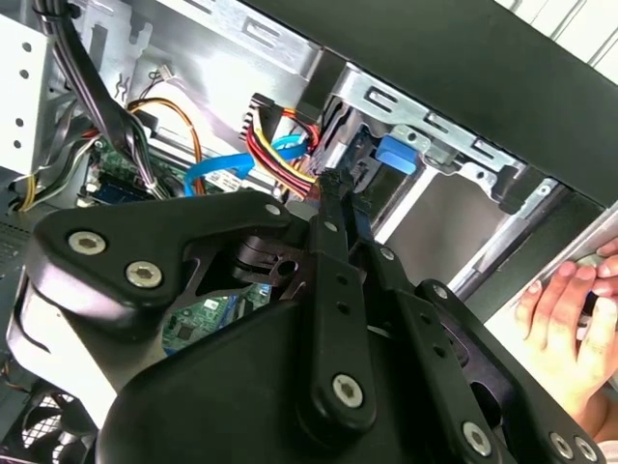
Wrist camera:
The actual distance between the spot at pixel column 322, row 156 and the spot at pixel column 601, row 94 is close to 11.6 cm.
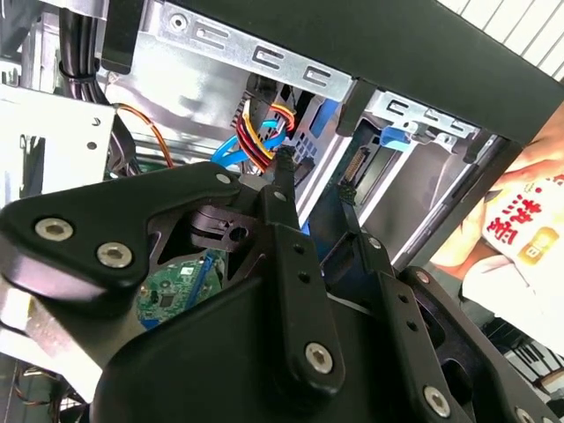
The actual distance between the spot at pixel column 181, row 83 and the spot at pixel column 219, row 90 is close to 3.2 cm.
